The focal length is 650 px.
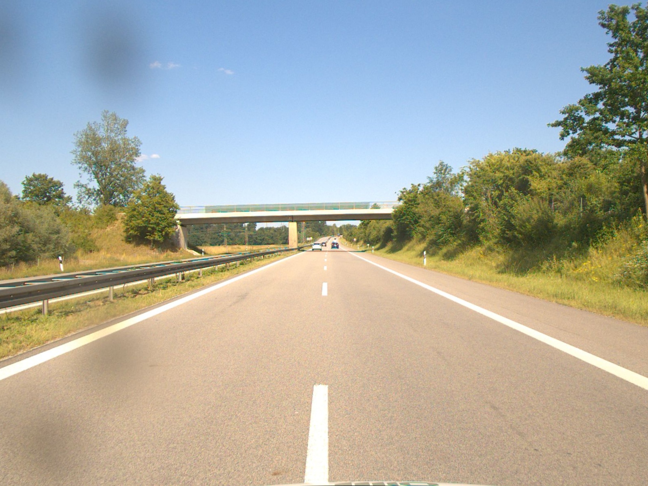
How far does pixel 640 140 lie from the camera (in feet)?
81.4

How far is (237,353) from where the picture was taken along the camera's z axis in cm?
898

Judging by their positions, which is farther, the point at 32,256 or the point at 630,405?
the point at 32,256

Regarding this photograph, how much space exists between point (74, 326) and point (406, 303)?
777cm

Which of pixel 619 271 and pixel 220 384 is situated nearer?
pixel 220 384

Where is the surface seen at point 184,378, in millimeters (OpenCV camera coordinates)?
(-1573, 1450, 7455)

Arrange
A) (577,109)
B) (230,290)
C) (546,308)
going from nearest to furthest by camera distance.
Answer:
(546,308)
(230,290)
(577,109)

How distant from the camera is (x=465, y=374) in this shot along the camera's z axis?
24.6 feet

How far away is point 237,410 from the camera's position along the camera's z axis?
5931 millimetres

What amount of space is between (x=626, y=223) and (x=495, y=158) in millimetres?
23601

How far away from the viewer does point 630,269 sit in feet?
71.6

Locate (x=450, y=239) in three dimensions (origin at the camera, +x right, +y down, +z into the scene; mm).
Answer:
(11005, -251, 56390)

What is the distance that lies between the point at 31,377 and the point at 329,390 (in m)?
3.44

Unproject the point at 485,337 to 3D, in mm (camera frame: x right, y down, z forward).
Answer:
(2595, 1451, 10434)

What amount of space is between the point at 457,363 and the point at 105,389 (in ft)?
13.7

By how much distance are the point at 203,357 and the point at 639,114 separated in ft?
74.3

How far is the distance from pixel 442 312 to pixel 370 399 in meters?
8.26

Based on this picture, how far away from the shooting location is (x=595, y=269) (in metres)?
25.2

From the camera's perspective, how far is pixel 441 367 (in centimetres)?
802

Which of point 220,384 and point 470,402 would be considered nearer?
point 470,402

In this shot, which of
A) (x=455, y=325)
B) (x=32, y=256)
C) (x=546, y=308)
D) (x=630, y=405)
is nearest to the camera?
(x=630, y=405)

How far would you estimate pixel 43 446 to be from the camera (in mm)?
4916

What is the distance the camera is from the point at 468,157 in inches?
2029
